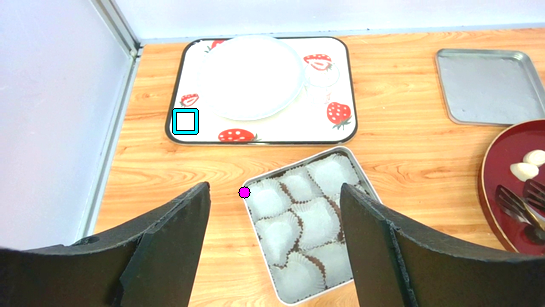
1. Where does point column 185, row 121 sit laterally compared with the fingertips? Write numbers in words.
Eighteen centimetres left
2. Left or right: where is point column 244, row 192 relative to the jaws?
Left
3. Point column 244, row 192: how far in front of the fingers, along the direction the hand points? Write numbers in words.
Fifteen centimetres
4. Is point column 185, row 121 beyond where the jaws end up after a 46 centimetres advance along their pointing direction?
No
